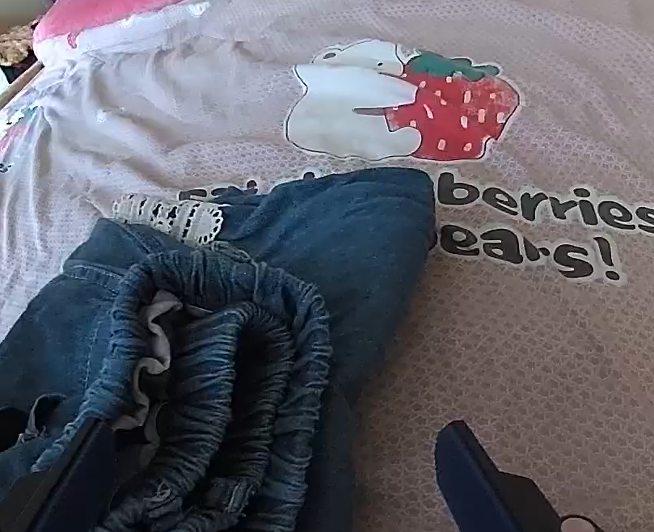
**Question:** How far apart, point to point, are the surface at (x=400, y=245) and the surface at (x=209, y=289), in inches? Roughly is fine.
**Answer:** 3 inches

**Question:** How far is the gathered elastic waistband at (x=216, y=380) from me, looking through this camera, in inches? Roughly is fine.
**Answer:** 5 inches

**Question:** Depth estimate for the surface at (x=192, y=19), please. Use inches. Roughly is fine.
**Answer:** 21 inches

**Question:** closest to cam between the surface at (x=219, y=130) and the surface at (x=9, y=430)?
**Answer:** The surface at (x=9, y=430)

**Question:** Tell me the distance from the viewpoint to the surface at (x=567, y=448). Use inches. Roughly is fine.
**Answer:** 5 inches

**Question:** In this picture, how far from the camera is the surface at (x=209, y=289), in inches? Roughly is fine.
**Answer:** 5 inches

